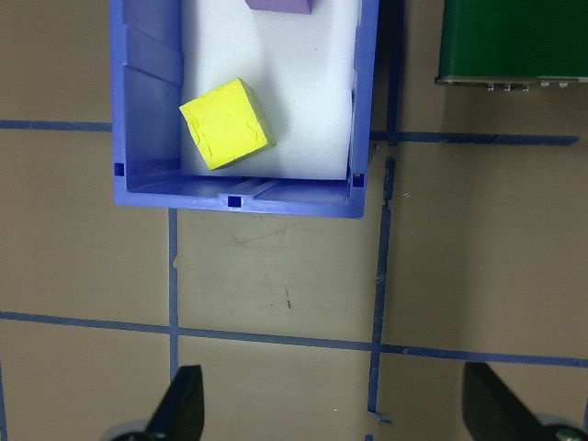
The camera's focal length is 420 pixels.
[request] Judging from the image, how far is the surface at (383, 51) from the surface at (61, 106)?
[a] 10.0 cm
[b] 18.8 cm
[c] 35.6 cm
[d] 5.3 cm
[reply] c
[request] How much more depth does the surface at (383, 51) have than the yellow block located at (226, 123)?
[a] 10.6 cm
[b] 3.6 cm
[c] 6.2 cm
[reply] c
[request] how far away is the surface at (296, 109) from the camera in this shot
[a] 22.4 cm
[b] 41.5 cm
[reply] b
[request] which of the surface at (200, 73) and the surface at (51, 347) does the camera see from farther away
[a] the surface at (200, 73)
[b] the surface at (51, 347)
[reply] b
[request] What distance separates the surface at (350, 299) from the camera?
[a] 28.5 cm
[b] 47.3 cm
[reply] b
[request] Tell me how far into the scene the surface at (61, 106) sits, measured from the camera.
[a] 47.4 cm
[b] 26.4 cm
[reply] a
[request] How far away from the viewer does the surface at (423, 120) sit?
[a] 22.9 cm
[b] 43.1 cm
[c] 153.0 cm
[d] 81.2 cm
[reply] b
